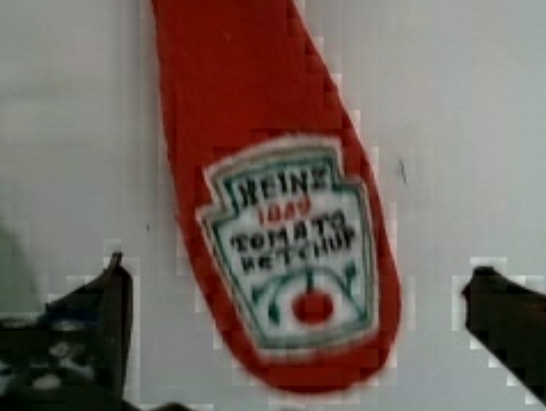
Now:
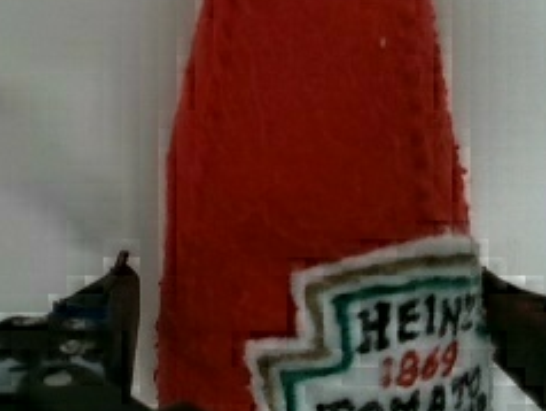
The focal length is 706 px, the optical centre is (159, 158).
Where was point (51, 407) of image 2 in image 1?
on the gripper
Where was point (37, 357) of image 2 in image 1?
on the gripper
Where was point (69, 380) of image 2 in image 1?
on the gripper
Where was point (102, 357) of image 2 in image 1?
on the gripper
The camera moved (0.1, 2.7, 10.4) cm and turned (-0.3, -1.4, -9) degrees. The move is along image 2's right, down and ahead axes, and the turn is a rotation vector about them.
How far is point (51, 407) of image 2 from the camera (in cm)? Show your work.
Same point in image 1: it moves with the camera, so can't triangulate
Estimated depth ≈ 9.6 cm
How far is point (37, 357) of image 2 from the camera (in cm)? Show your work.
Same point in image 1: it moves with the camera, so can't triangulate
Estimated depth ≈ 11.5 cm
